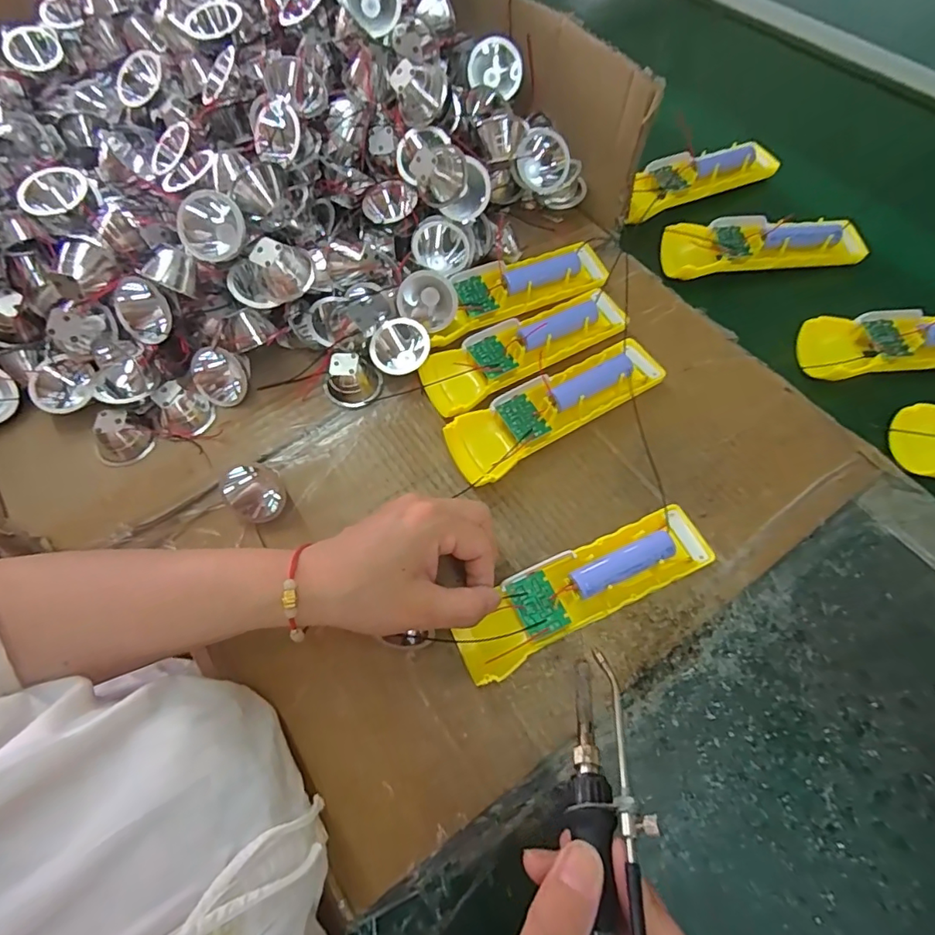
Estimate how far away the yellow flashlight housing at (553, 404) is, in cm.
36.5
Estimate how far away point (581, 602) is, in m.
0.293
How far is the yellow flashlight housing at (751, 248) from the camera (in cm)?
43.5
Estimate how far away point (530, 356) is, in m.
0.373
